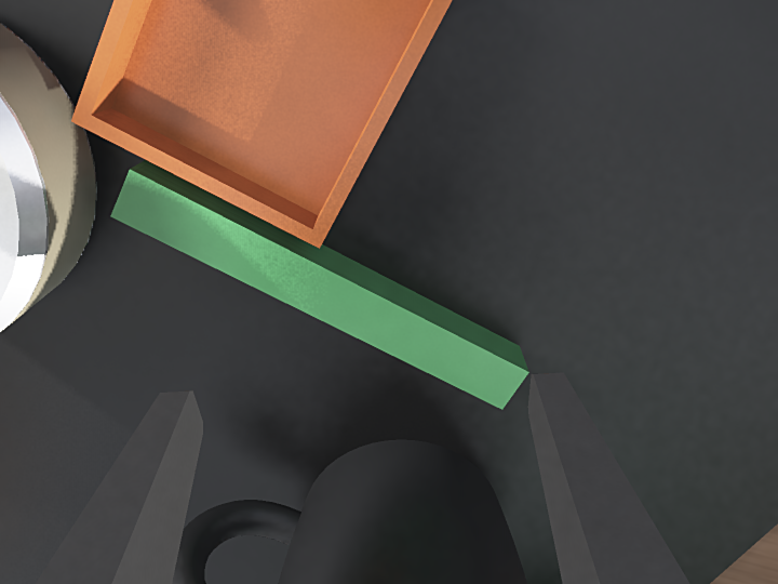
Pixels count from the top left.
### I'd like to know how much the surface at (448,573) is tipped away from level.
89 degrees

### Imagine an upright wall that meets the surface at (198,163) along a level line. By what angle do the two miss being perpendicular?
89 degrees

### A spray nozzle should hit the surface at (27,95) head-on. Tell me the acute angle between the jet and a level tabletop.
0 degrees

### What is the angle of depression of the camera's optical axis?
67 degrees

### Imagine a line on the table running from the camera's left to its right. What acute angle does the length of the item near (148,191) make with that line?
29 degrees

